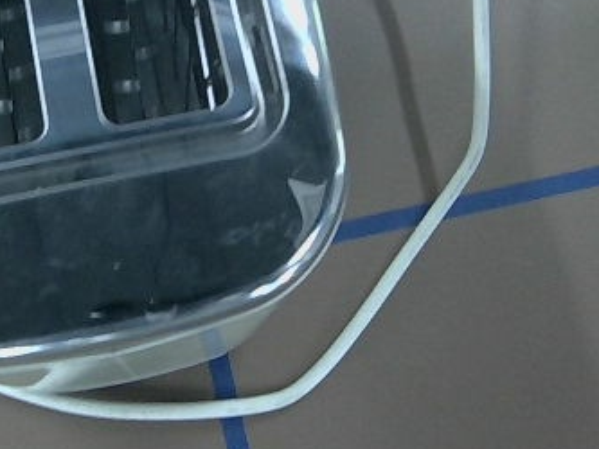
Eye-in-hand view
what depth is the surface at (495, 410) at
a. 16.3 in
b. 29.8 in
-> a
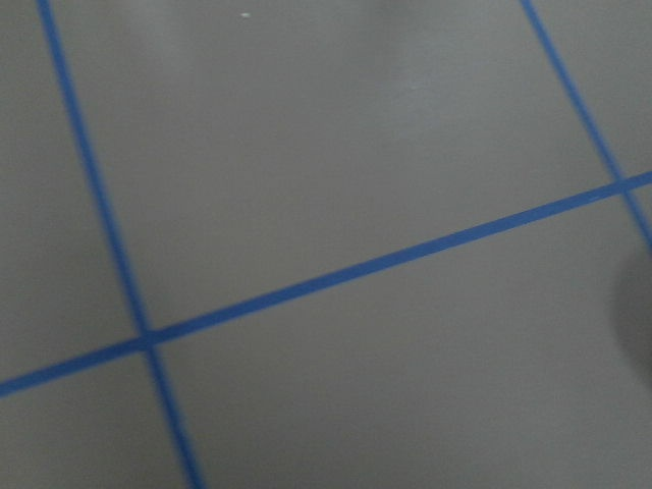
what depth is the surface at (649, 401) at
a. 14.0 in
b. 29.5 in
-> a
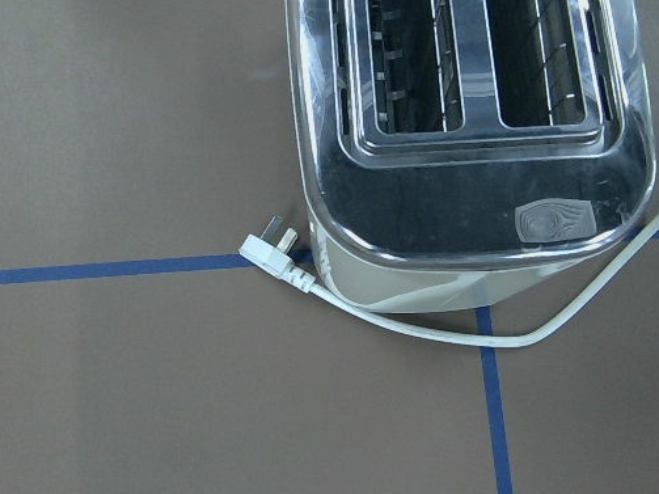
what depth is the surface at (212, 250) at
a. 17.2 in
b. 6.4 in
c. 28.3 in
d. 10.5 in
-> a
